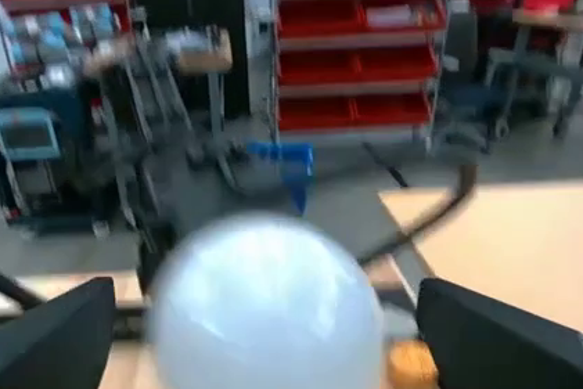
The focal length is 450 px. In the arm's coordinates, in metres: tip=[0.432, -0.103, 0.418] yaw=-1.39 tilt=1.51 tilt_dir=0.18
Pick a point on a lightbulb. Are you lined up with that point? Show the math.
Lightbulb: at (265, 328)
Where the gripper would land if lowered vertically: below the image
Offset right in the image: about -0.002 m
Offset up in the image: about -0.008 m (measured parallel to the ground, though from here the point appears above the landing spot)
Image right, in the arm's axes = (cos(yaw), sin(yaw)) = (cos(-1.39), sin(-1.39)) = (0.180, -0.984)
Image up, in the arm's axes = (-sin(yaw), cos(yaw)) = (0.984, 0.180)
Move = offset right * image right + offset up * image up = -0.002 * (0.180, -0.984) + (-0.008) * (0.984, 0.180) = (-0.008, 0.001) m
New position = tip + move = (0.432, -0.103) + (-0.008, 0.001) = (0.424, -0.102) m
Distance to move = sqrt((-0.008)^2 + 0.001^2) = 0.008 m
Lined up (within 0.02 m)? 0.008 < 0.02, so yes
